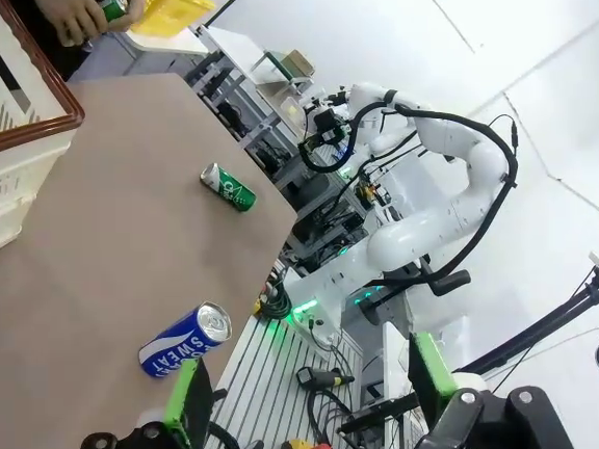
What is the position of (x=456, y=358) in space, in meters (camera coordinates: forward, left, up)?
(1.174, -0.544, -0.459)

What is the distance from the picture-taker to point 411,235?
0.907 meters

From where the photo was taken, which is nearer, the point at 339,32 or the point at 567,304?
the point at 567,304

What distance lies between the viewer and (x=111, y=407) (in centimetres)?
36.9

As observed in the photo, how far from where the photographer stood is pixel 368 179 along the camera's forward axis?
3.085m

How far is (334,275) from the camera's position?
103.1 cm

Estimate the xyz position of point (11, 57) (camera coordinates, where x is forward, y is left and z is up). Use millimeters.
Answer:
(289, 305, 182)

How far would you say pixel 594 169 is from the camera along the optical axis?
3.255 metres

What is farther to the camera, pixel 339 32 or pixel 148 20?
pixel 339 32

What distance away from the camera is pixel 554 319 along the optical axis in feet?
1.766

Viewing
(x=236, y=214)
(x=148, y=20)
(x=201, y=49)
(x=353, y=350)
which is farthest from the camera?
(x=201, y=49)

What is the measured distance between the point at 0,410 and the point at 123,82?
2.503 ft

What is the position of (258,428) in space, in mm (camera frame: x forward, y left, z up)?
(707, 86, -427)

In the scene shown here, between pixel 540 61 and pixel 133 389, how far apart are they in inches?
179.73

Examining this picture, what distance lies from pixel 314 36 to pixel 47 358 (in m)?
4.183

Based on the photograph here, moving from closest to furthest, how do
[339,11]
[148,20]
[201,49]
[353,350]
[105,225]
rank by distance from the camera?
[105,225] → [148,20] → [353,350] → [201,49] → [339,11]

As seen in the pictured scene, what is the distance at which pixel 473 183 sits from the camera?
2.838 ft

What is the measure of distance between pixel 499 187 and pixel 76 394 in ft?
3.129

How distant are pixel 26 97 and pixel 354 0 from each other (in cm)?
408.0

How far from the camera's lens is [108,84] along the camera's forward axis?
741mm

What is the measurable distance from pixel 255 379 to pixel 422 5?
4023 millimetres

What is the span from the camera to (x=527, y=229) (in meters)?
3.559
